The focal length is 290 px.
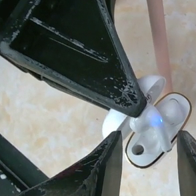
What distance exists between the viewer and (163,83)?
17.1 cm

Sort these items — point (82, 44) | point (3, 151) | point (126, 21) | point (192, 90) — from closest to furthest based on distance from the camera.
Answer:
point (82, 44)
point (192, 90)
point (126, 21)
point (3, 151)

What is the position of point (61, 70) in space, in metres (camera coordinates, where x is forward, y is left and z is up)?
(0.172, 0.020, 0.016)

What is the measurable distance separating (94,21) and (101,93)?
4.4cm

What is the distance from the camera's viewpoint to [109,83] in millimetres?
165

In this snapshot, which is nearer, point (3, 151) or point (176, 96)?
point (176, 96)

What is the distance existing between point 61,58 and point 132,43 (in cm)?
22.7

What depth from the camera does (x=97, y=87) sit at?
167 millimetres

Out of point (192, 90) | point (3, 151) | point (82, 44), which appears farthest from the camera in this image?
point (3, 151)

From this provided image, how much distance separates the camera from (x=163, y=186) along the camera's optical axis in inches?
12.82

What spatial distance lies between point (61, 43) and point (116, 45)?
3.2 cm

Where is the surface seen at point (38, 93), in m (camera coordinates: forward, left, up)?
(0.451, 0.085, 0.007)

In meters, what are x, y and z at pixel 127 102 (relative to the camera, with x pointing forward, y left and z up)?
(0.160, -0.017, -0.002)

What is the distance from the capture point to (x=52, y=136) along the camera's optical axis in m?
0.42

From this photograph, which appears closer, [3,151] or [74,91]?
[74,91]

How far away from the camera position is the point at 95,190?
0.268 feet

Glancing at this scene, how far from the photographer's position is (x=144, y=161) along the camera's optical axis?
17.3 cm

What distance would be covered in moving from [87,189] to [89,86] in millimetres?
94

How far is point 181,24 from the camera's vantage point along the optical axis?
0.35 meters

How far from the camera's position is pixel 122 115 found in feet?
0.54

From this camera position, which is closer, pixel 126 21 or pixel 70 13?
pixel 70 13

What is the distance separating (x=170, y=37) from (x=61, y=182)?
0.31 meters

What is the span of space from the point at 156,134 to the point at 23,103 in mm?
326
